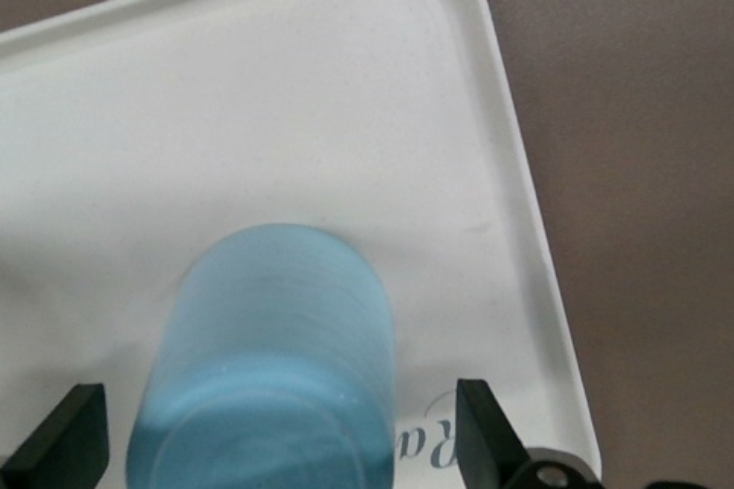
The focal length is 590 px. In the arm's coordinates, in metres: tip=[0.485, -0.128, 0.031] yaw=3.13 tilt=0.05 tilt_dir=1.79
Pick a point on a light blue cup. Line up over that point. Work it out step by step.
Light blue cup: at (264, 428)
Where the gripper would land: (284, 392)
Gap right in the picture: about -0.001 m
Gap up in the picture: about 0.018 m, ignoring height (the point only appears below the landing spot because of the viewpoint)
Picture right, in the arm's axes = (cos(yaw), sin(yaw)) = (cos(3.13), sin(3.13)) = (-1.000, 0.012)
Picture up, in the arm's axes = (-sin(yaw), cos(yaw)) = (-0.012, -1.000)
Move = gap right * picture right + gap up * picture up = -0.001 * (-1.000, 0.012) + 0.018 * (-0.012, -1.000) = (0.001, -0.018) m
Goal = tip + move = (0.485, -0.128) + (0.001, -0.018) = (0.486, -0.146) m
Length of the move = sqrt(0.001^2 + (-0.018)^2) = 0.018 m
Lined up before moving (within 0.02 m)? 0.018 < 0.02, so yes
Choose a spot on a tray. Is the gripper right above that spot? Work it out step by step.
Tray: at (40, 174)
Where the gripper would land: (284, 392)
Gap right in the picture: about -0.080 m
Gap up in the picture: about 0.058 m
Picture right, in the arm's axes = (cos(yaw), sin(yaw)) = (cos(3.13), sin(3.13)) = (-1.000, 0.012)
Picture up, in the arm's axes = (-sin(yaw), cos(yaw)) = (-0.012, -1.000)
Move = gap right * picture right + gap up * picture up = -0.080 * (-1.000, 0.012) + 0.058 * (-0.012, -1.000) = (0.079, -0.059) m
Goal = tip + move = (0.485, -0.128) + (0.079, -0.059) = (0.564, -0.187) m
Length of the move = sqrt(0.079^2 + (-0.059)^2) = 0.099 m
Lined up (within 0.02 m)? 0.099 >= 0.02, so no
